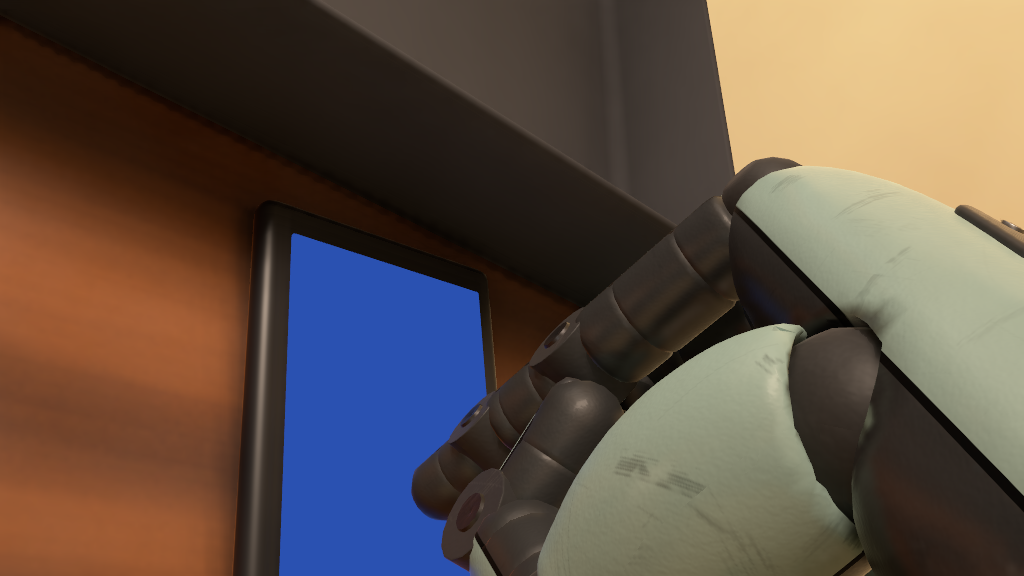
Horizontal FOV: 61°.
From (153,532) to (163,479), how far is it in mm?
10

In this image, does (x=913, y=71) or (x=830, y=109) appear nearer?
(x=913, y=71)

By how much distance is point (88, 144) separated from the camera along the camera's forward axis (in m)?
0.184

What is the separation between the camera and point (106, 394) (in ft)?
0.543

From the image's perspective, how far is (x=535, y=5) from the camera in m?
0.332

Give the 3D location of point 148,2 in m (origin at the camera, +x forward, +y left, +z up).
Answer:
(0.175, 0.074, 0.058)

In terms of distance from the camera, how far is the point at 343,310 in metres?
0.200

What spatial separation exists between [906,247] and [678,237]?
0.148ft

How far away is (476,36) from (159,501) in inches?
7.52

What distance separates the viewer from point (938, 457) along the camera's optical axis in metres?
0.063

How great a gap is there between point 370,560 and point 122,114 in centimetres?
11.2

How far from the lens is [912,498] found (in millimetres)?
63

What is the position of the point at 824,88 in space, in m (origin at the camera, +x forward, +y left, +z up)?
(0.682, -0.247, 0.158)

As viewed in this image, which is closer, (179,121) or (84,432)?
(84,432)

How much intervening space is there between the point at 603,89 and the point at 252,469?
8.76 inches

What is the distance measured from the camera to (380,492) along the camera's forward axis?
0.187 m

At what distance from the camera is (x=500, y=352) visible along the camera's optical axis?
244mm

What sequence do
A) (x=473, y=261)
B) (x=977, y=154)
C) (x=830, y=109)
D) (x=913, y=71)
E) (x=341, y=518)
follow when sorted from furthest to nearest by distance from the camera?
(x=830, y=109), (x=913, y=71), (x=977, y=154), (x=473, y=261), (x=341, y=518)

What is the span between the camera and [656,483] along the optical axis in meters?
0.079

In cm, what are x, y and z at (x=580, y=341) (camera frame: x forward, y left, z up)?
(13.2, -1.0, -0.8)

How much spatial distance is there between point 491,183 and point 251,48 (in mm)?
67

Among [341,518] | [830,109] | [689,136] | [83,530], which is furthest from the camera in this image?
[830,109]

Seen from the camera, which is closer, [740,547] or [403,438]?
[740,547]
